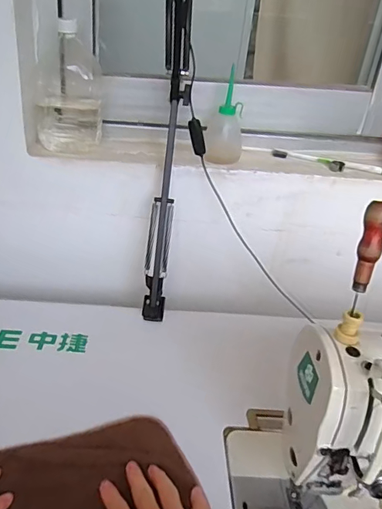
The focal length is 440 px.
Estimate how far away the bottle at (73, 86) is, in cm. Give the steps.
Endpoints: (71, 19), (67, 153)
True size ≈ 21.7 cm
Size in pixels = √((71 − 67)² + (153 − 19)²) = 134 px
Distance = focal length × true size ÷ size in pixels = 440 × 21.7 ÷ 134 = 71.3 cm
